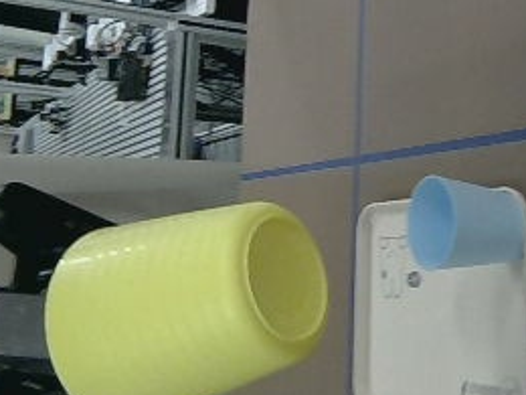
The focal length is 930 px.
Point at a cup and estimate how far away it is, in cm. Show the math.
Location: (466, 223)
Opposite edges: (409, 223), (524, 223)
Apparent span = 524 - 409 = 115 px
Real span ≈ 9.8 cm
Depth = focal length × real span / apparent span = 930 × 9.8 / 115 = 79.3 cm
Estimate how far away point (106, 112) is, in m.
2.498
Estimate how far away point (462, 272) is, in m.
0.863
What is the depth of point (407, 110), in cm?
99.1
